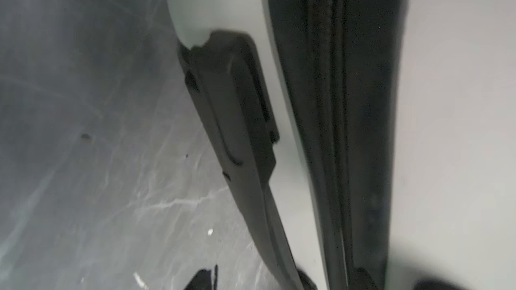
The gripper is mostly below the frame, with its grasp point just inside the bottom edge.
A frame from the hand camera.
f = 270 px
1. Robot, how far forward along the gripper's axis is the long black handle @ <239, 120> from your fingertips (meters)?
~0.028 m
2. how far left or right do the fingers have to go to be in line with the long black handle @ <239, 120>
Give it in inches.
0.6 in left
